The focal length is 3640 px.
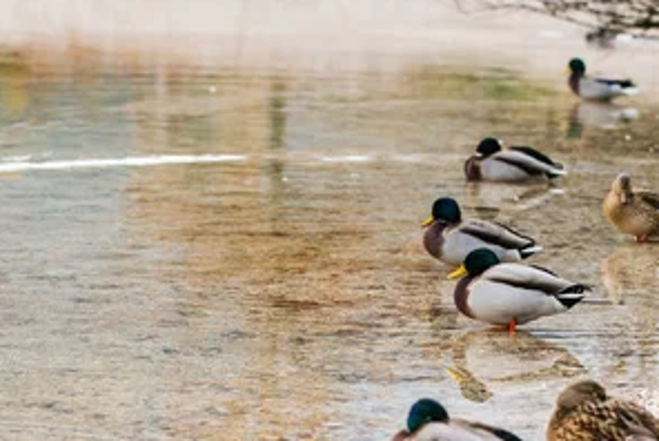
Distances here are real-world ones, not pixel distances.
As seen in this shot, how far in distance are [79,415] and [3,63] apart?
116ft

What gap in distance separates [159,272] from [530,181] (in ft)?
28.0

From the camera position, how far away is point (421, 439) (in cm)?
1295

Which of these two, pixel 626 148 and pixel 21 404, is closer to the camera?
pixel 21 404

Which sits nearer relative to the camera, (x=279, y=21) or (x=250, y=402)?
(x=250, y=402)

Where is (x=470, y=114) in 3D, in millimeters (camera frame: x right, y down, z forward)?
(1611, -1205, 41498)

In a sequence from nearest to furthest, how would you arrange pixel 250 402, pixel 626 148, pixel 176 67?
pixel 250 402
pixel 626 148
pixel 176 67

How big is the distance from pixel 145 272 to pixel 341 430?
6940mm

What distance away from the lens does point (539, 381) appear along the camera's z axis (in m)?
17.8

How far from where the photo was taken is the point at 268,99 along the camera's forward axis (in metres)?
42.9

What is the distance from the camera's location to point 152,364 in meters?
17.8

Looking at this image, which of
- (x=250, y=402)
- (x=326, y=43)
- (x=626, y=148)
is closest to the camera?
(x=250, y=402)

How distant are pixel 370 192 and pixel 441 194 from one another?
0.61m

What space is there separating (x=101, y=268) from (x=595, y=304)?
3221 millimetres

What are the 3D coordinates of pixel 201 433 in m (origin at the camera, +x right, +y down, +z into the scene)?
(-0.55, 0.91, 15.49)

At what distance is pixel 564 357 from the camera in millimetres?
18751

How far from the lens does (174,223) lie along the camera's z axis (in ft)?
85.4

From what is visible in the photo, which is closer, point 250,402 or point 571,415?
point 571,415

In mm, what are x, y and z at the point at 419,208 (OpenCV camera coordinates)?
(694, -94, 28037)

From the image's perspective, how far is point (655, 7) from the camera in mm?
50027

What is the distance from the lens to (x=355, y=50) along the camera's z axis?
197 ft

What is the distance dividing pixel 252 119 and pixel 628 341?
1971 centimetres

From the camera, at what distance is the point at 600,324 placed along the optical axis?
66.4 feet
